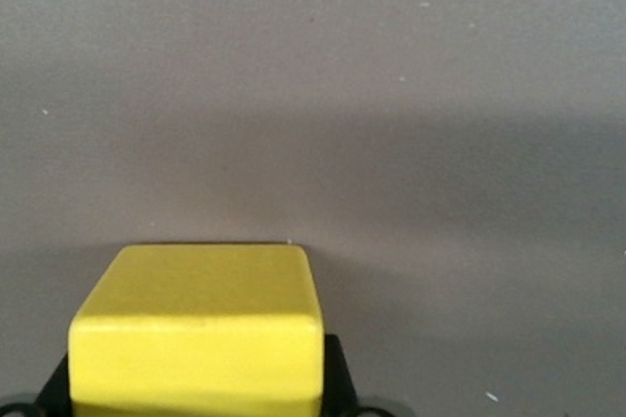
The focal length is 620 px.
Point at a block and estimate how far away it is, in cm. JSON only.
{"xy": [197, 340], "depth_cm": 12.1}
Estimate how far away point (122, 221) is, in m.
0.17
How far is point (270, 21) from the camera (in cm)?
15.5
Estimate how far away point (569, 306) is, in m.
0.17
